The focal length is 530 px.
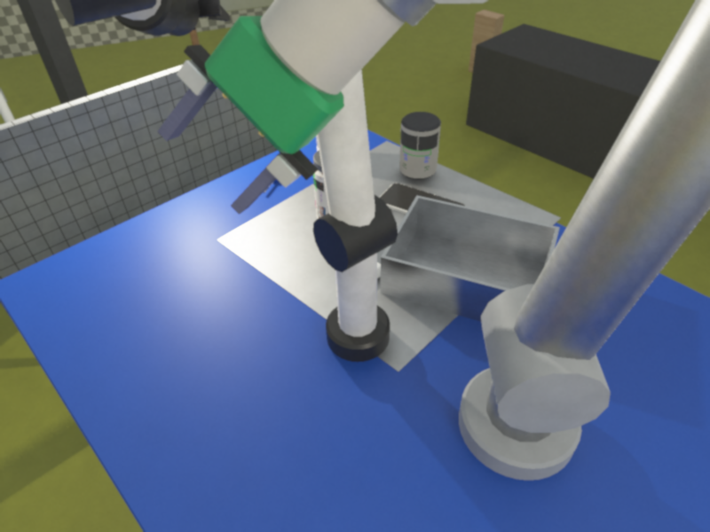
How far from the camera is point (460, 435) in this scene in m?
0.635

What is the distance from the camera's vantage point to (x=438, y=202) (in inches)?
33.68

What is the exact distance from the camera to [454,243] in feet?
2.912

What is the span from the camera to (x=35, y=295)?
2.707 ft

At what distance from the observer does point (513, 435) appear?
1.929 feet

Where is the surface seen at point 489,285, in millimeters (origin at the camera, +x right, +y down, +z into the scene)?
(182, 26, 715)

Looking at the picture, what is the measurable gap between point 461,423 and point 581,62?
6.940 ft

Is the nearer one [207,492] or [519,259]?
[207,492]

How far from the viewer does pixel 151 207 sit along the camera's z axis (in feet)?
3.994

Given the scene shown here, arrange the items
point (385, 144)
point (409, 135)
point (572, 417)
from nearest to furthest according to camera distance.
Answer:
point (572, 417), point (409, 135), point (385, 144)

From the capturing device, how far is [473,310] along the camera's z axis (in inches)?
29.75

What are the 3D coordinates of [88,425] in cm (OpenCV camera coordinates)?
(-33.2, 19.8, 65.7)

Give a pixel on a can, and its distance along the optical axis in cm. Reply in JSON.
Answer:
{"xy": [419, 144], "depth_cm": 97.9}

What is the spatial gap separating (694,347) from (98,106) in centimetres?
109.4

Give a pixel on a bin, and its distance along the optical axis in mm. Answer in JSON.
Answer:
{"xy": [463, 254], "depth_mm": 867}

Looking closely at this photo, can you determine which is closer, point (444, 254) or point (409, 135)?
point (444, 254)

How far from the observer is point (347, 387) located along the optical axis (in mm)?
688

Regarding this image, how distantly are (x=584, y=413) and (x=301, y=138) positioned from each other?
15.10 inches

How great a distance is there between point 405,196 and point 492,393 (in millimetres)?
479
